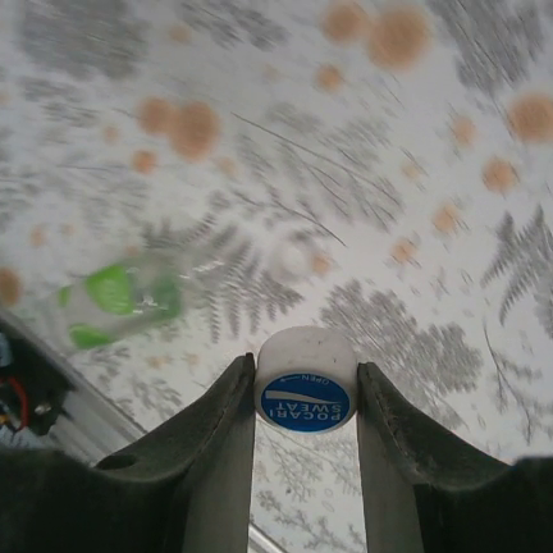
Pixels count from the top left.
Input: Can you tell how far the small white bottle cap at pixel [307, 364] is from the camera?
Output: 12.9 cm from the camera.
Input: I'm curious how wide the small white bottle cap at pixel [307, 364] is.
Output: Maybe 2.6 cm.
